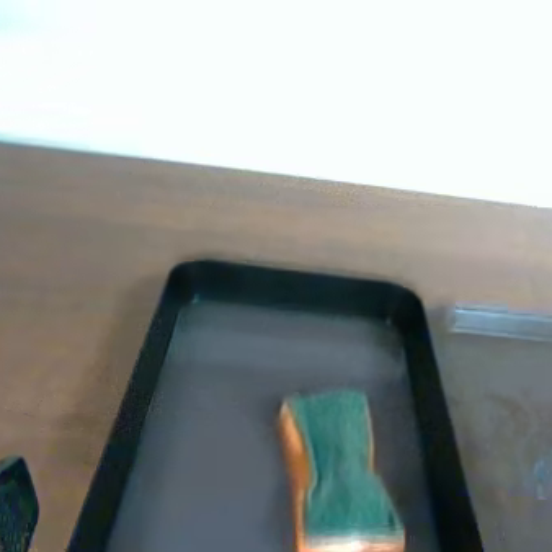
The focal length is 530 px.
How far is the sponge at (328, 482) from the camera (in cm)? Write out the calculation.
Physical span ≈ 4.6 cm
Opposite edges: (292, 487), (378, 476)
Span in pixels = √((378 - 292)² + (487 - 476)²) = 87 px
Distance from the camera = focal length × physical span / span in pixels = 530 × 4.6 / 87 = 28.0 cm
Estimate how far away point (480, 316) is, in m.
0.443
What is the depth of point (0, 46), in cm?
55.5
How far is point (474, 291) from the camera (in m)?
0.486
